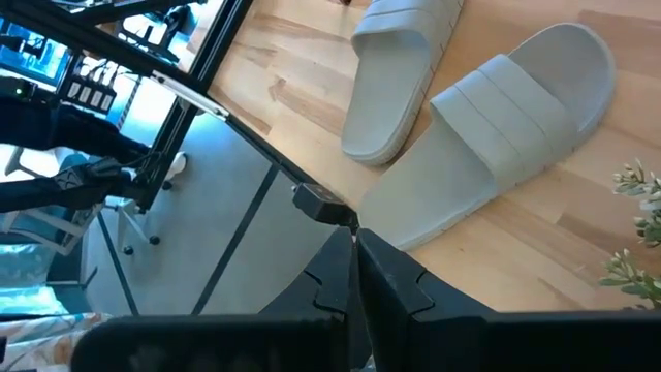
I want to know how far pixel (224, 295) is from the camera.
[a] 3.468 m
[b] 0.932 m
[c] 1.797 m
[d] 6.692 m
c
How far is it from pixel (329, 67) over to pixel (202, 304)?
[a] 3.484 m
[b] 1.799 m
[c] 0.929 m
b
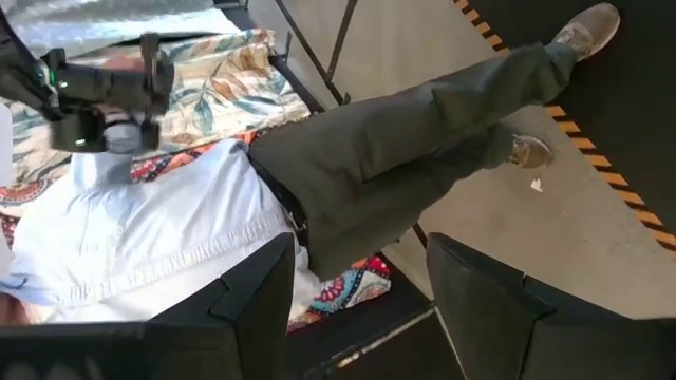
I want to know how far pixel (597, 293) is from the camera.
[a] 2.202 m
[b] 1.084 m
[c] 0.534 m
b
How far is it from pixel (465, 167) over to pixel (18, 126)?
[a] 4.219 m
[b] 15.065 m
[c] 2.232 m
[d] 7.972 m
c
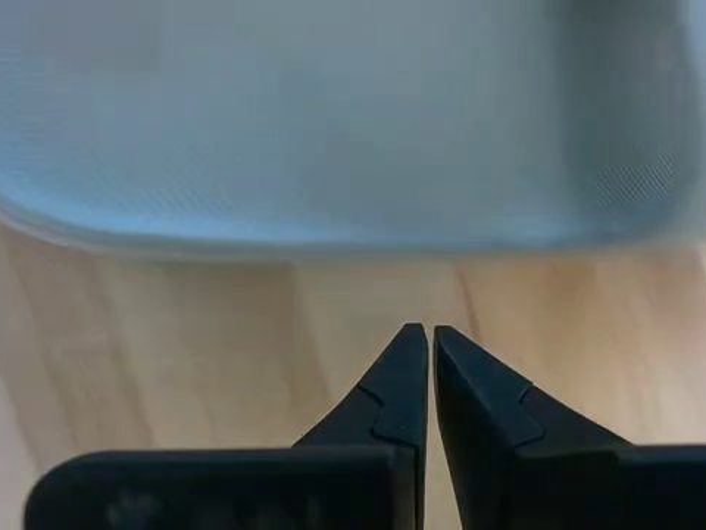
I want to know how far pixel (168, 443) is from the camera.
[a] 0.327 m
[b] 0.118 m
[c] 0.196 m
b
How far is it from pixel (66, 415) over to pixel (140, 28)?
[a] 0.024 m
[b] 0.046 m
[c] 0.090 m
c
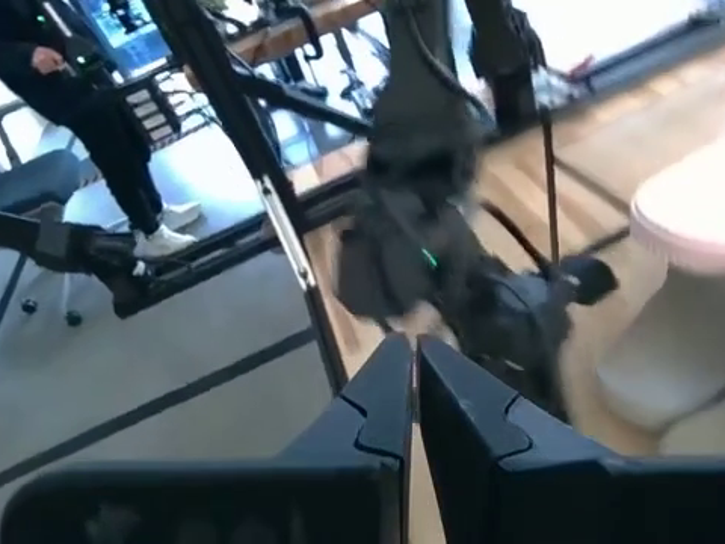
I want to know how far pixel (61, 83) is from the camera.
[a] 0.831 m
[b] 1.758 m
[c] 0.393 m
b
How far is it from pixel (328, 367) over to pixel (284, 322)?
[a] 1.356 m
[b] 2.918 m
a
